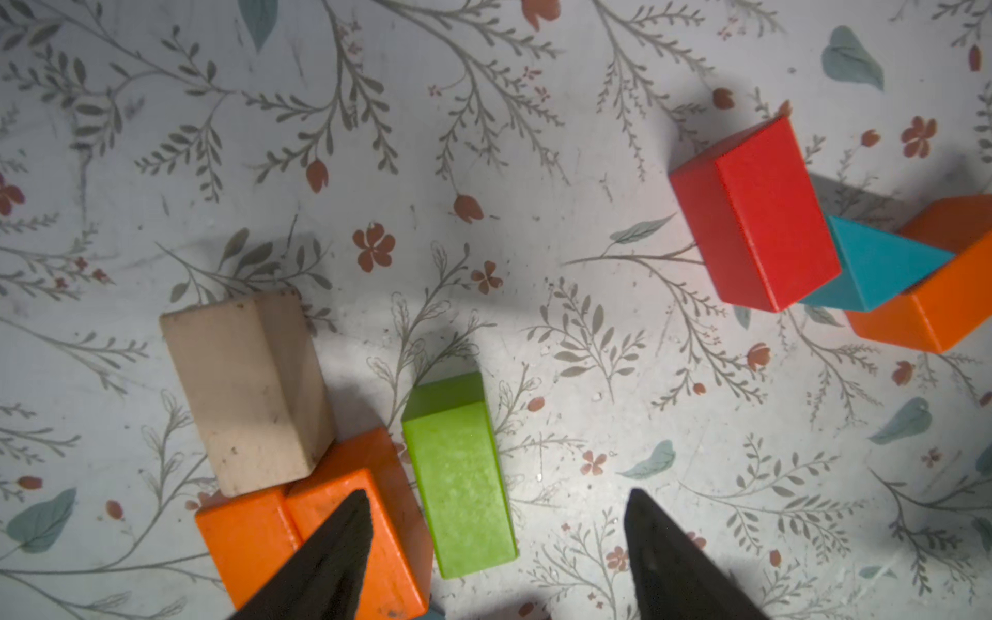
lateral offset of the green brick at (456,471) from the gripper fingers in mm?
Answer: 14 mm to the left
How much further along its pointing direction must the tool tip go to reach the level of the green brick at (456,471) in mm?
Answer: 22 mm
